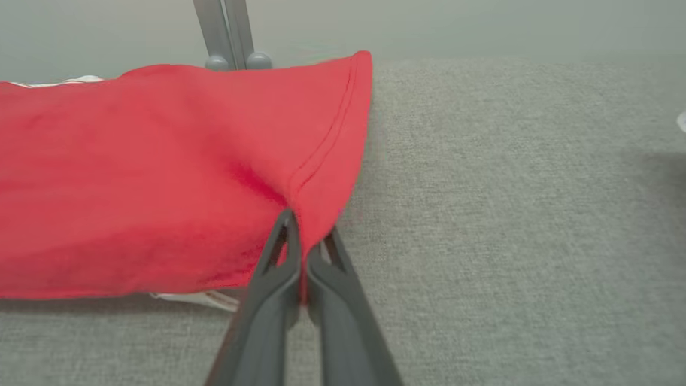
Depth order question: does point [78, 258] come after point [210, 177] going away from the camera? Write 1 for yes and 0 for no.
0

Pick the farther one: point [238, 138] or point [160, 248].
point [238, 138]

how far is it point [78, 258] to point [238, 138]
~0.086 meters

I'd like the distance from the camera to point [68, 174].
~0.170 meters

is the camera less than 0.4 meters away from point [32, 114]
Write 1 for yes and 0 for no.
1

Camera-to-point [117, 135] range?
~0.186 meters

